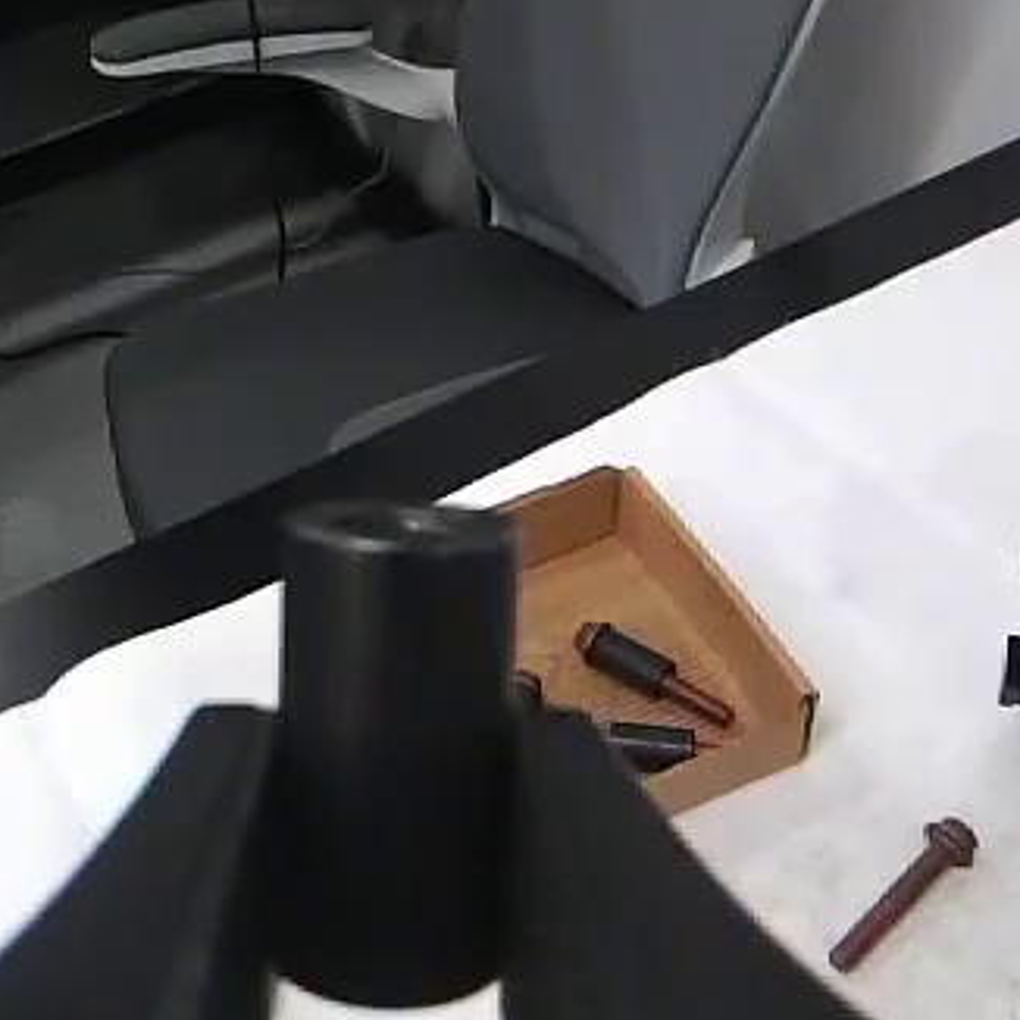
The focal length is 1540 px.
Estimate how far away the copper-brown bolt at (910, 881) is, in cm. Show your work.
Physical size ≈ 7.3 cm
Edge pixels: (830, 962), (965, 827)
Apparent size = √((965 - 830)² + (962 - 827)²) = 191 px
Distance = focal length × physical size / apparent size = 1540 × 7.3 / 191 = 58.9 cm
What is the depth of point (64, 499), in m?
1.842
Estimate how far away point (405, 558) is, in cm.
10.0
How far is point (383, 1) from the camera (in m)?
1.536
